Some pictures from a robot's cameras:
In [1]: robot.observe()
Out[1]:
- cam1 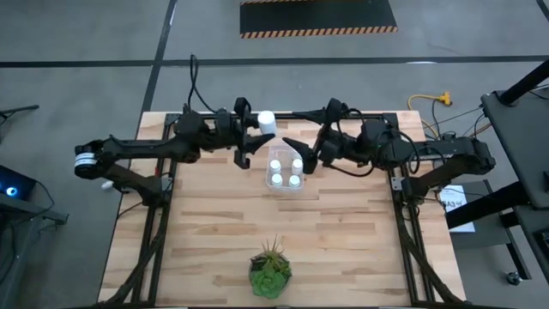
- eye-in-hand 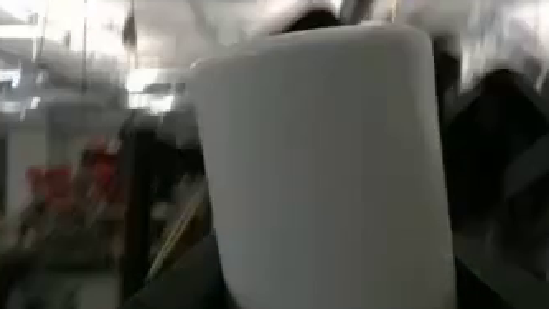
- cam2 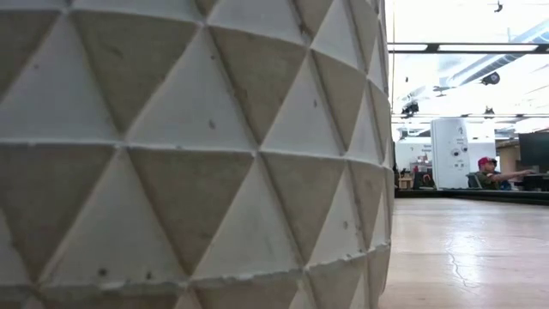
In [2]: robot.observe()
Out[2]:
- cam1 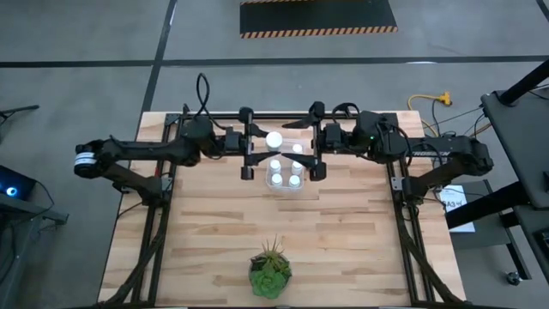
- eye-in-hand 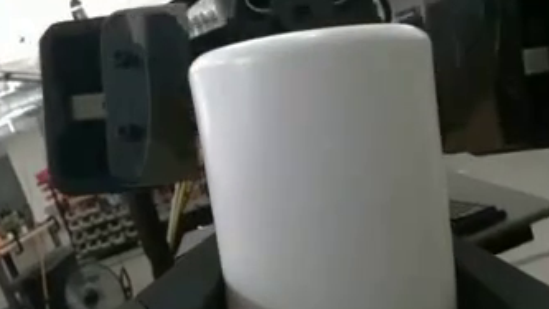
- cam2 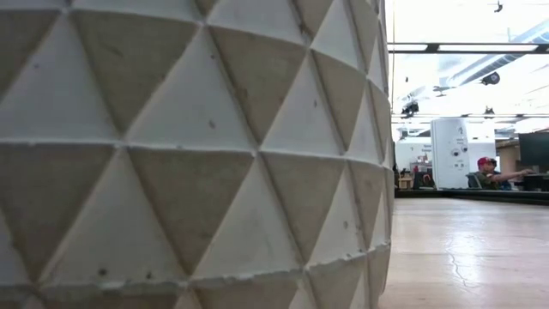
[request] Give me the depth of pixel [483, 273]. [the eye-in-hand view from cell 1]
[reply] ~82 mm.
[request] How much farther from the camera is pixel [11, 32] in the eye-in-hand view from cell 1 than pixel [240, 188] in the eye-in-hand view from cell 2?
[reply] 4011 mm.
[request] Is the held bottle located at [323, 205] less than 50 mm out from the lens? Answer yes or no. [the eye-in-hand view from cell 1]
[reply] No.
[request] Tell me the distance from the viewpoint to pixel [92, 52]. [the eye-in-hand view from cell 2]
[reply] ~192 mm.
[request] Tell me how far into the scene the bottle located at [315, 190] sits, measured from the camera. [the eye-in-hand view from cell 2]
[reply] ~75 mm.
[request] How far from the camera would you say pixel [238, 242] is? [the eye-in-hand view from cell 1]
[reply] ~84 mm.
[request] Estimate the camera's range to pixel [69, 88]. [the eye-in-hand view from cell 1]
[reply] ~4169 mm.
